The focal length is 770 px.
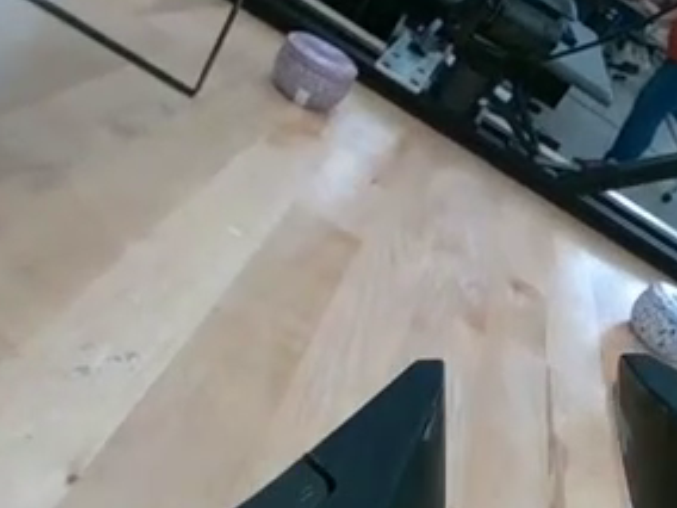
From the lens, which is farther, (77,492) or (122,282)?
(122,282)

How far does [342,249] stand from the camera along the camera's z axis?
472 millimetres

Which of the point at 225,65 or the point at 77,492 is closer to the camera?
the point at 77,492

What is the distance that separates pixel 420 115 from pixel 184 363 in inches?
18.76

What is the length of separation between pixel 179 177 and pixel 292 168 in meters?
0.100

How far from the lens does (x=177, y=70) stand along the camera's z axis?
0.562 meters

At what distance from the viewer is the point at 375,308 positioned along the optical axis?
43.7 cm

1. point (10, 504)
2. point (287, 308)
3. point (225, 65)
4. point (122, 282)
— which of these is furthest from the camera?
point (225, 65)

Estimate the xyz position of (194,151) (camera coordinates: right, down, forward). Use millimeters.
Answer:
(-84, -62, 482)

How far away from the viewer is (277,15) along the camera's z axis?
2.466 ft

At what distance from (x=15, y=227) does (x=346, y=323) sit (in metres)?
0.161

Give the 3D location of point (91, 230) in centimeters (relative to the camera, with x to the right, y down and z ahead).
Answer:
(-11.1, -1.1, 37.4)

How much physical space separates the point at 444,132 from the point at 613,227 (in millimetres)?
197

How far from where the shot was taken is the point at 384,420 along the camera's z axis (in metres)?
0.084

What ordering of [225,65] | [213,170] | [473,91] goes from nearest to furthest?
[213,170]
[225,65]
[473,91]

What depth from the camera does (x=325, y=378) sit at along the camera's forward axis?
36.7 cm

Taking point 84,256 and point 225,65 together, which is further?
point 225,65

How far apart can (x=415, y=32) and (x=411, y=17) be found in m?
0.206

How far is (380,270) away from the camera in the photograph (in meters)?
0.476

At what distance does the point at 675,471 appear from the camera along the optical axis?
8.0 centimetres

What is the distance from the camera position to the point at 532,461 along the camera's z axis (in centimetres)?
39.1

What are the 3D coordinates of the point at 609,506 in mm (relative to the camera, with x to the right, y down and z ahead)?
(142, 133, 388)

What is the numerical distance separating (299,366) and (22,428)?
12.6 centimetres
